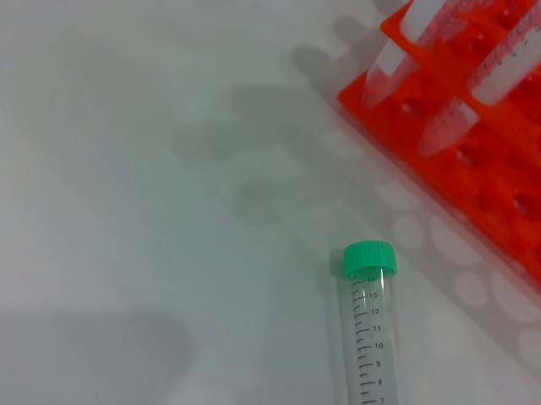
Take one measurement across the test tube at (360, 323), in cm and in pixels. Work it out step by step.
Physical size ~ 2.0 cm
Edge pixels: (342, 325), (394, 322)
Size in the image = sqrt((394 - 342)**2 + (325 - 322)**2) = 52 px
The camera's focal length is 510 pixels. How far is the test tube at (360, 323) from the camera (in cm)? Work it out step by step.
Depth = focal length * physical size / size in the image = 510 * 2.0 / 52 = 19.6 cm
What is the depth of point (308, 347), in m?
0.194
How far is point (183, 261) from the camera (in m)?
0.195
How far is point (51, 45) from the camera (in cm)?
21.9
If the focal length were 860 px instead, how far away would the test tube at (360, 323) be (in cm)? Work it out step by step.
Depth = focal length * physical size / size in the image = 860 * 2.0 / 52 = 33.1 cm
